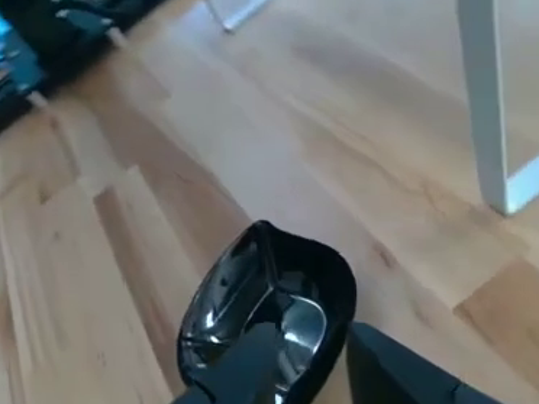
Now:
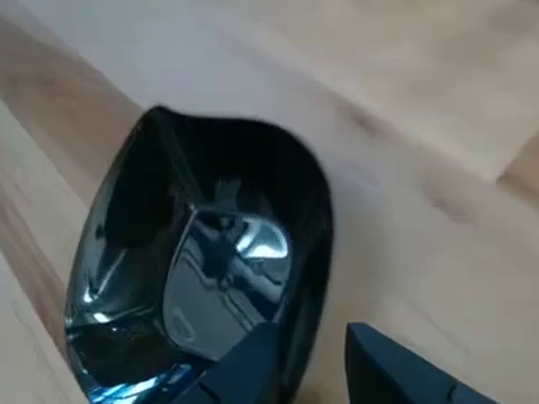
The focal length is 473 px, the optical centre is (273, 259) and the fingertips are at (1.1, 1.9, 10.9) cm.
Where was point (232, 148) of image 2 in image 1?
[305, 257]
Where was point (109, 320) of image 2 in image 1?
[218, 342]
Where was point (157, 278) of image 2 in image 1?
[242, 324]
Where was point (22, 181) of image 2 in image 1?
[150, 241]
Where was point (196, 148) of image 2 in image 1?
[281, 250]
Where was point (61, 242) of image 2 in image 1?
[172, 288]
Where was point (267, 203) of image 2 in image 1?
[318, 293]
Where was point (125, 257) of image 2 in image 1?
[234, 301]
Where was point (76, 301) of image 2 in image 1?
[197, 323]
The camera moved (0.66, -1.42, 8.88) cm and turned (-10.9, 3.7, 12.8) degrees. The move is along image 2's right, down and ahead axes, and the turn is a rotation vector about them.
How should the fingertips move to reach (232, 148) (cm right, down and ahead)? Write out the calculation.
Match in image 1: (305, 257)
Lens distortion: small
Corrected for the turn = (305, 257) rotated by (10.9, -3.7, -12.8) degrees = (263, 163)
Disparity in x = 263 − 232 = 31 px
Pixels from centre = 263 − 273 = -10 px
Depth = (focal length × move right − pixels from centre × move ahead) ÷ disparity = (473 × 0.66 − (-10) × 8.88) ÷ 31 = (312.18 − (-88.8)) ÷ 31 = 400.98 ÷ 31 = 12.9 cm
Right of the camera = (x − centre x) × depth ÷ focal length = (232 − 273) × 12.9 ÷ 473 = -1.1 cm
Down from the camera = (y − centre y) × depth ÷ focal length = (148 − 259) × 12.9 ÷ 473 = -3.0 cm
From the fingertips = (right, down, depth) − fingertips = (-1.1, -3.0, 12.9) − (1.1, 1.9, 10.9) = (-2.2, -4.9, 2.0) cm
Between the fingers? no
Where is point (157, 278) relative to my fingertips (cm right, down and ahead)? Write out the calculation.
Match in image 1: (242, 324)
Lens distortion: small
Corrected for the turn = (242, 324) rotated by (10.9, -3.7, -12.8) degrees = (217, 243)
Disparity in x = 217 − 157 = 60 px
Pixels from centre = 217 − 273 = -56 px
Depth = (focal length × move right − pixels from centre × move ahead) ÷ disparity = (473 × 0.66 − (-56) × 8.88) ÷ 60 = (312.18 − (-497.28)) ÷ 60 = 809.46 ÷ 60 = 13.5 cm
Right of the camera = (x − centre x) × depth ÷ focal length = (157 − 273) × 13.5 ÷ 473 = -3.3 cm
Down from the camera = (y − centre y) × depth ÷ focal length = (278 − 259) × 13.5 ÷ 473 = 0.5 cm
From the fingertips = (right, down, depth) − fingertips = (-3.3, 0.5, 13.5) − (1.1, 1.9, 10.9) = (-4.4, -1.4, 2.6) cm
Between the fingers? no
